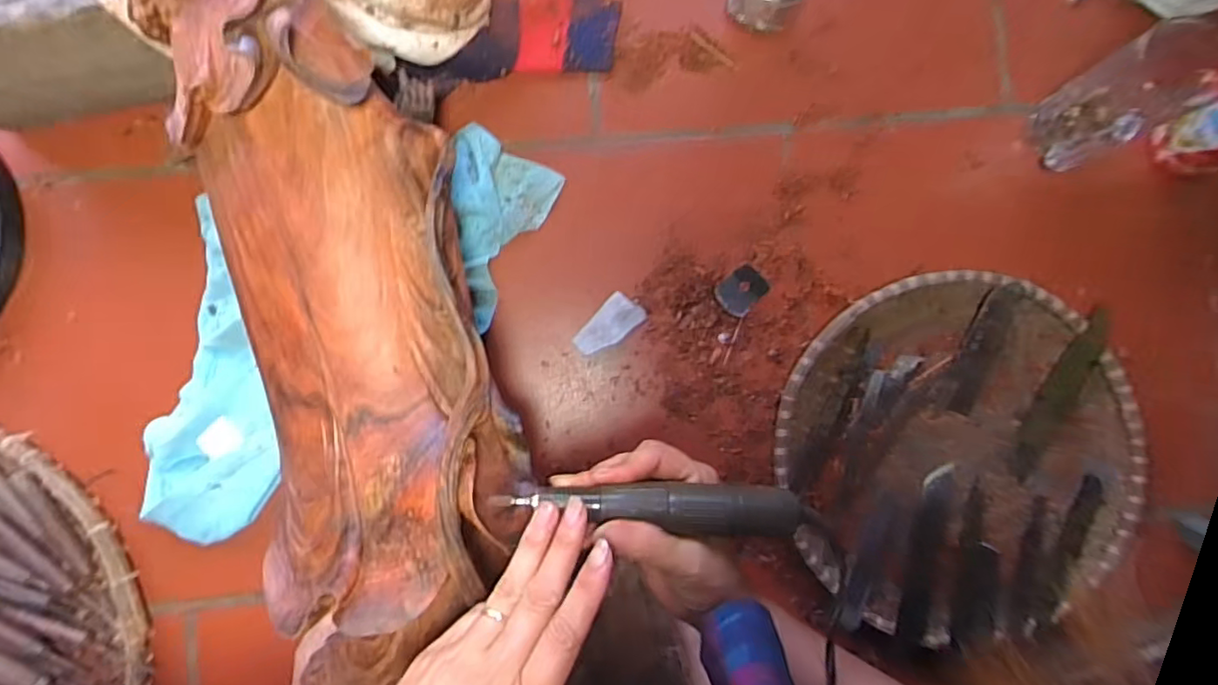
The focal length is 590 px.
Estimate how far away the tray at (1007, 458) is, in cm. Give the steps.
Edges: (960, 271), (960, 647)
Actual size ≈ 34.8 cm
Size in the image = 647 − 271 = 376 px
Distance = focal length × actual size / size in the image = 590 × 34.8 / 376 = 54.6 cm
